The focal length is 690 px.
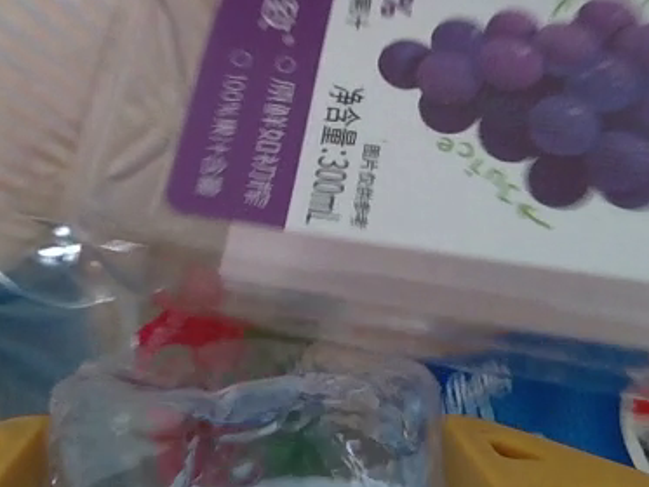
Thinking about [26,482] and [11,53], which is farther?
[11,53]

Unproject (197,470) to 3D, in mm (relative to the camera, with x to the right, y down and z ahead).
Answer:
(-14, 25, 77)

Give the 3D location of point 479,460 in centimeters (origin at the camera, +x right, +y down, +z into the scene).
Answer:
(1.7, 2.4, 8.2)

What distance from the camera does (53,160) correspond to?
0.501ft

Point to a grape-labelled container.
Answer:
(505, 120)

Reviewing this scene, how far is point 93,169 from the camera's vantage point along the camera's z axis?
15.4 cm

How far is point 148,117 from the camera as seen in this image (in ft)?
0.51

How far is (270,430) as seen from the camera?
7.9cm

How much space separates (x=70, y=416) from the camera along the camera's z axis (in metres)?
0.08

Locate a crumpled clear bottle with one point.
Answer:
(240, 486)

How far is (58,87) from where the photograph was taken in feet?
0.47

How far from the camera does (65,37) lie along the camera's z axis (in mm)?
133

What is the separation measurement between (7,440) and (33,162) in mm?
87

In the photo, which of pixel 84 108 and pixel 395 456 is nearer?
pixel 395 456

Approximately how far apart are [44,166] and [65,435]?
8.8cm

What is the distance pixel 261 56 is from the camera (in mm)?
99

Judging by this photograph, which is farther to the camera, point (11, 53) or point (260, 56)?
point (11, 53)

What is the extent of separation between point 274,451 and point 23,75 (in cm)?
10.0
